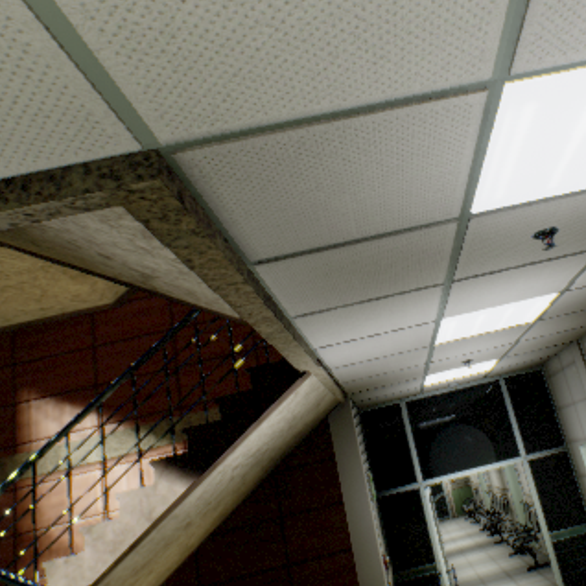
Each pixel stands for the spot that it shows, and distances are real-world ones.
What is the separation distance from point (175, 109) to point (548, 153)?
136 cm

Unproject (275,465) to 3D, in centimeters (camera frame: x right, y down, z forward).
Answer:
(-13, 194, 704)

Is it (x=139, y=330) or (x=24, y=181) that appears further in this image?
(x=139, y=330)

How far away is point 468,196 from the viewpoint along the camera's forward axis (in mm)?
2368

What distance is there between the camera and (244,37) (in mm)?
1333

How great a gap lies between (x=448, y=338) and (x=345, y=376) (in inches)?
51.3

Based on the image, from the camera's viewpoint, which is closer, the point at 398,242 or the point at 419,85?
the point at 419,85

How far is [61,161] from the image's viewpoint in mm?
1716

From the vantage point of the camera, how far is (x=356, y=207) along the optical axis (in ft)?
7.46

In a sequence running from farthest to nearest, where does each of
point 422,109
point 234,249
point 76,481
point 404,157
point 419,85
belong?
point 76,481 → point 234,249 → point 404,157 → point 422,109 → point 419,85

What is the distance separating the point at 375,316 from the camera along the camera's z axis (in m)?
3.95

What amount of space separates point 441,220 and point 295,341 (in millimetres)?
1578

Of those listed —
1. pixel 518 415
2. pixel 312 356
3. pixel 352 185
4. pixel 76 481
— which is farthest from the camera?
pixel 518 415

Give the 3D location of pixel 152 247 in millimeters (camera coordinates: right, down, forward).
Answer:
(-638, -226, 2954)

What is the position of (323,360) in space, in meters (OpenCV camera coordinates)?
(0.30, 0.56, 5.11)

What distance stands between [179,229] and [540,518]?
27.0 ft

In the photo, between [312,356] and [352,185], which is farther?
[312,356]

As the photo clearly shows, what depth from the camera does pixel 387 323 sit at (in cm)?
422

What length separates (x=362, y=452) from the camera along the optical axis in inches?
302

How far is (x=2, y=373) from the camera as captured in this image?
8288 millimetres

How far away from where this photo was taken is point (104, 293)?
25.5 ft

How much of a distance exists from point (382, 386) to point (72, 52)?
6463 millimetres

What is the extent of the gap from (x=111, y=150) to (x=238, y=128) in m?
0.34
